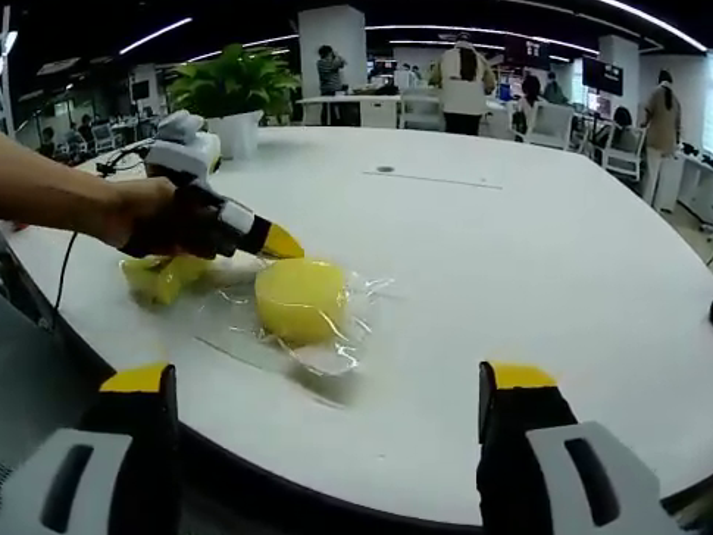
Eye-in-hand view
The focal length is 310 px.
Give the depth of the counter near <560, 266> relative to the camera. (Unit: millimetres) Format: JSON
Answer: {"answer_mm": 324}
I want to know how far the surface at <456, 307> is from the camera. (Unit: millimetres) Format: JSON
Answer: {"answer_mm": 280}
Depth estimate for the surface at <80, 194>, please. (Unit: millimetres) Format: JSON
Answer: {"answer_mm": 176}
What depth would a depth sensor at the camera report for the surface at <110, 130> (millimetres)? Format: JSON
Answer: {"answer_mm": 4064}
